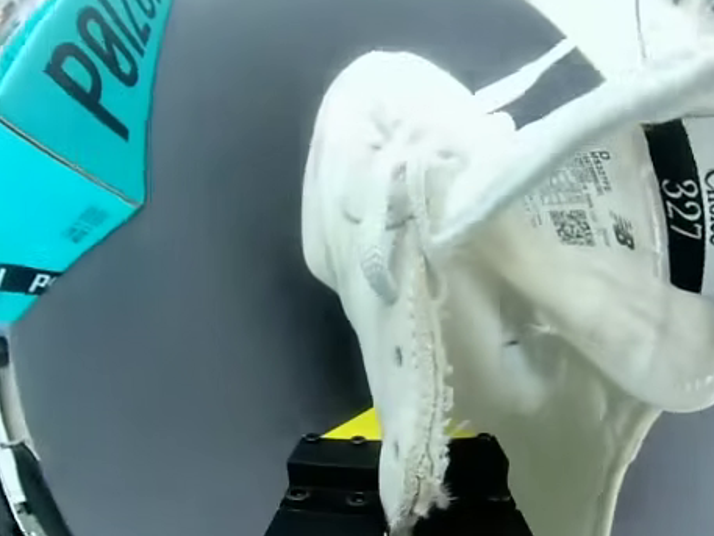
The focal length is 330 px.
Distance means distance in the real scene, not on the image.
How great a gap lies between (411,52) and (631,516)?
1.297 ft

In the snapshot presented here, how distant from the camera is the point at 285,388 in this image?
176 mm

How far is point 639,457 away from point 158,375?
335 millimetres

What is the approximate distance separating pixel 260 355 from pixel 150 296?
9.6cm

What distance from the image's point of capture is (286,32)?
0.237 meters

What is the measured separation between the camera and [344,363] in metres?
0.174

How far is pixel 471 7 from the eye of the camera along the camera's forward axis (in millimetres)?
224

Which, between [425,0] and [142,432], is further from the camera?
[425,0]

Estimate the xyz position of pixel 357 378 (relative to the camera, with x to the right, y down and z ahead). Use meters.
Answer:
(-0.001, 0.060, 0.172)

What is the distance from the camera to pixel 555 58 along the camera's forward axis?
198 millimetres

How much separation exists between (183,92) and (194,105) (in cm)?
2.9

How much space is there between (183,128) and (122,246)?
0.103 meters

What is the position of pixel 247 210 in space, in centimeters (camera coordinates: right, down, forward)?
(-7.0, -3.7, 20.1)

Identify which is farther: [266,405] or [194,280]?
[194,280]

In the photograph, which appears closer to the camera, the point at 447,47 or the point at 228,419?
the point at 228,419

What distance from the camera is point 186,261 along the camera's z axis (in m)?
0.200

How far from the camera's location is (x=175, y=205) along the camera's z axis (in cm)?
21.0

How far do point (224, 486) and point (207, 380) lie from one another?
0.072m

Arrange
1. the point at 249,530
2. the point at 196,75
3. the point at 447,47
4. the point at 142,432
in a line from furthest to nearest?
1. the point at 196,75
2. the point at 447,47
3. the point at 142,432
4. the point at 249,530

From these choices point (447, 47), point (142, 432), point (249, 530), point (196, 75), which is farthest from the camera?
point (196, 75)

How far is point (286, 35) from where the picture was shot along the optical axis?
23.6cm

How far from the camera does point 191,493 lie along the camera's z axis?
0.169 meters

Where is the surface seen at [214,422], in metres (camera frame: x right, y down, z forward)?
(-0.092, 0.094, 0.177)
